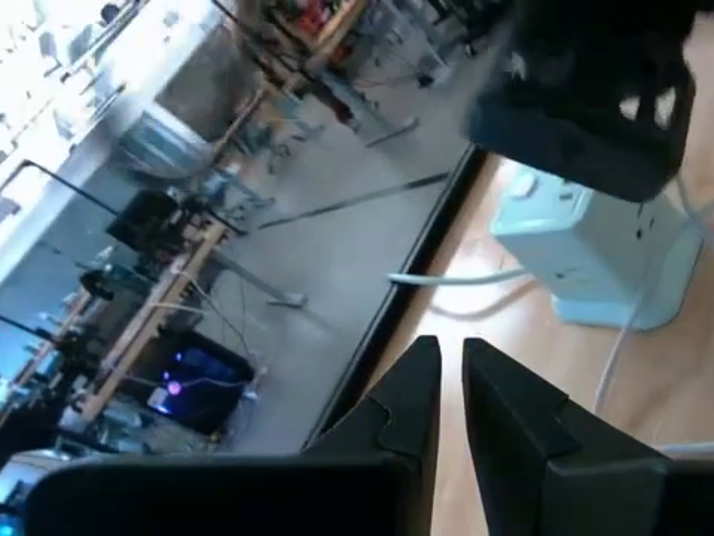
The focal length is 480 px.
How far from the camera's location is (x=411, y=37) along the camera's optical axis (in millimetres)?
3892

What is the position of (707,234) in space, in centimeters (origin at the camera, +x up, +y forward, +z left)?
(1.9, 25.5, -20.0)

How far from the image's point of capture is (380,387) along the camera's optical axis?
7.8cm

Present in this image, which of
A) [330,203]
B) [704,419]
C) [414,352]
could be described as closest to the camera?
[414,352]

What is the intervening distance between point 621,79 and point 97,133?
4.223m

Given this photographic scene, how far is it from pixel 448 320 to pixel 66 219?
3785mm

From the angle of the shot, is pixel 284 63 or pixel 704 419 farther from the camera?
pixel 284 63

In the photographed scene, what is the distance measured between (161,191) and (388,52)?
6.960 ft

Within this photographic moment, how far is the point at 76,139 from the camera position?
367.7cm

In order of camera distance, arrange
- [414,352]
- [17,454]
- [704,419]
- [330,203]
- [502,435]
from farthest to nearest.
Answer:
[330,203] > [17,454] > [704,419] > [414,352] > [502,435]

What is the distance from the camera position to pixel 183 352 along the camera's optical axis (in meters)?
3.014

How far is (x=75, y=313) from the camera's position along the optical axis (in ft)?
10.910

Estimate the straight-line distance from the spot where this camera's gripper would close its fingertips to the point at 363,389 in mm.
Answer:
348

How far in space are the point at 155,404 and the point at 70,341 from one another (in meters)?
0.775

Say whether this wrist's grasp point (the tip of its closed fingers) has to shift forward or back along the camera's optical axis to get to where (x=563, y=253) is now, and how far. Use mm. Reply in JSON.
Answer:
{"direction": "forward", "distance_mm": 143}

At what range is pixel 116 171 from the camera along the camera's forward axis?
3.774 metres

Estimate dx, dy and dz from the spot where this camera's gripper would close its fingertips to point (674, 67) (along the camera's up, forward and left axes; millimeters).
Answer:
(72, 9, -61)

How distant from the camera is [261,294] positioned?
3635 millimetres

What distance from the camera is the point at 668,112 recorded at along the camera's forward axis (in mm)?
112

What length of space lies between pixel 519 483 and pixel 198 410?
3150mm

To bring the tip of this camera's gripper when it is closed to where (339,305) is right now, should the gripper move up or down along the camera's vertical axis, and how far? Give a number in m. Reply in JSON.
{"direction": "down", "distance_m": 0.205}

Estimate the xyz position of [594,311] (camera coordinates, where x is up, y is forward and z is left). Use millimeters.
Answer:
(-27, 279, -144)

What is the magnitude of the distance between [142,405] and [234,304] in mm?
883

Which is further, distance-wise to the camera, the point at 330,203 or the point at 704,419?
the point at 330,203

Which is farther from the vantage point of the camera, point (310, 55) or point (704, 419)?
point (310, 55)

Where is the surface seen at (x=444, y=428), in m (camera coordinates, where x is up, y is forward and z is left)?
(-0.114, 0.338, -0.062)

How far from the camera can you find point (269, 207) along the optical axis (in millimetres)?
4377
